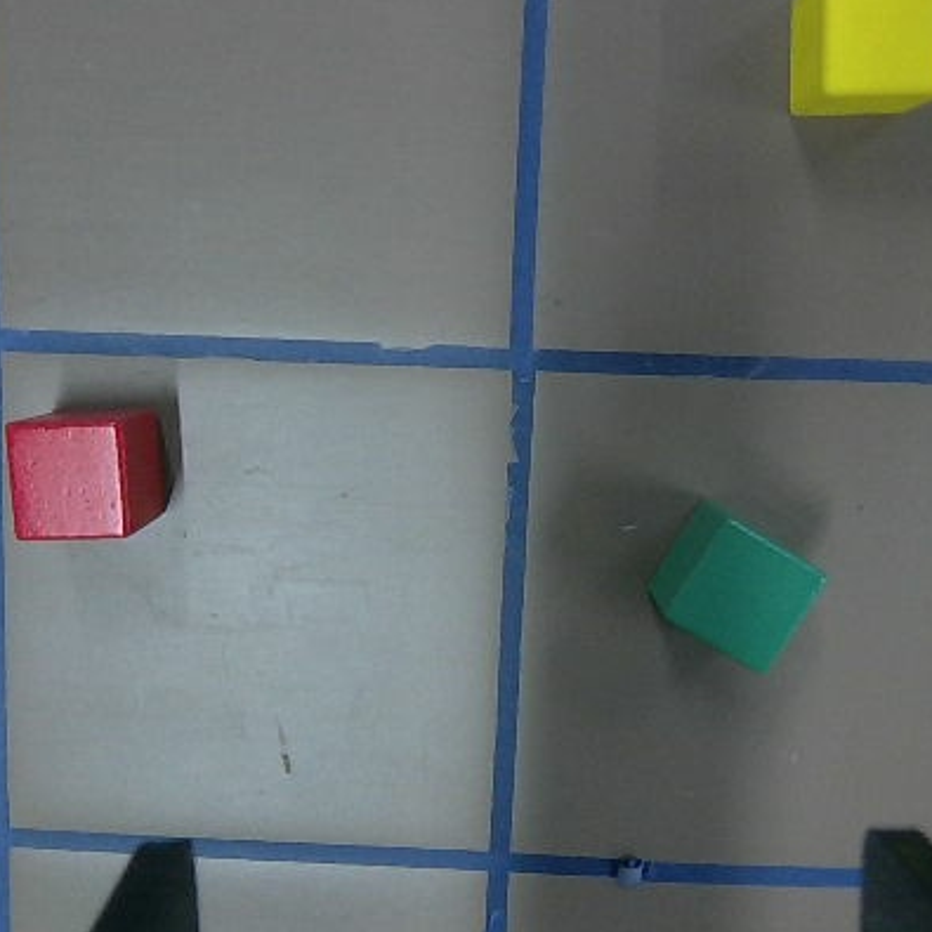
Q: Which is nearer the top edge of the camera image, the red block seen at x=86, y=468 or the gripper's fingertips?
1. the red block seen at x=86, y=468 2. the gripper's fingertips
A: 1
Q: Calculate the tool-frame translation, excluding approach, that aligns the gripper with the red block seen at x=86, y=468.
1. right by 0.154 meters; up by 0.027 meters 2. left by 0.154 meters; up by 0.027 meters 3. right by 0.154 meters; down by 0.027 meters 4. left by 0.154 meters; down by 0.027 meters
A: 2
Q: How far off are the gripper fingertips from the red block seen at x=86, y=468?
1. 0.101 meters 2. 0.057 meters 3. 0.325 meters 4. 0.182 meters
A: 3
